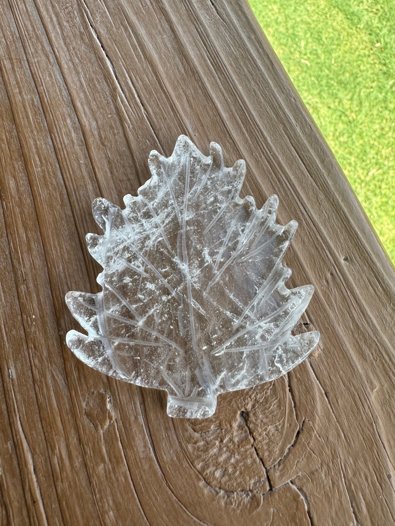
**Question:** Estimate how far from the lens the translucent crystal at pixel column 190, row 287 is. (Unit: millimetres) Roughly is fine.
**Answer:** 130 millimeters.

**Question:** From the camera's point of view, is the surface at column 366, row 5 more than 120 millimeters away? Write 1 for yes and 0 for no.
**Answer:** 1

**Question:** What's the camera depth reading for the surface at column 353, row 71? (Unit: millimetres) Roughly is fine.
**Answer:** 169 millimeters.

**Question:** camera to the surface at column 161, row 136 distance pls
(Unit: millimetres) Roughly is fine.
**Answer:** 144 millimeters.

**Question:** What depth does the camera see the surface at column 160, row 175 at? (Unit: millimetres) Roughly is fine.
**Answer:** 135 millimeters.

